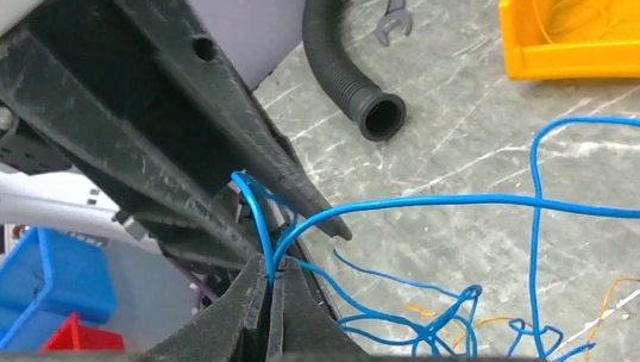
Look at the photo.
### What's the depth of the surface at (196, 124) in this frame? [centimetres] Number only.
20.6

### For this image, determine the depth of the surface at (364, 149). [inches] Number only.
22.6

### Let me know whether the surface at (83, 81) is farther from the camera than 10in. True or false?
False

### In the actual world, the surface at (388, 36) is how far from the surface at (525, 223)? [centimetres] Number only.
29.4

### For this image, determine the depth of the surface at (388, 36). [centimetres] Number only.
62.5

